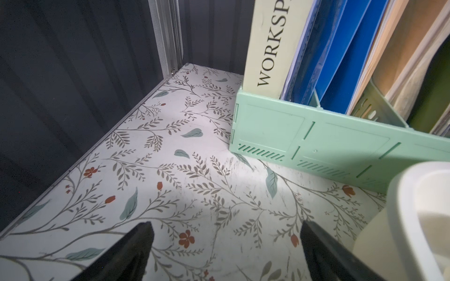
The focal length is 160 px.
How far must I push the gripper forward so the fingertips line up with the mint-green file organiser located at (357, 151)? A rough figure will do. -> about 85 millimeters
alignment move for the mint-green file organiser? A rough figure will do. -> 143 millimeters right / 1 millimeter up
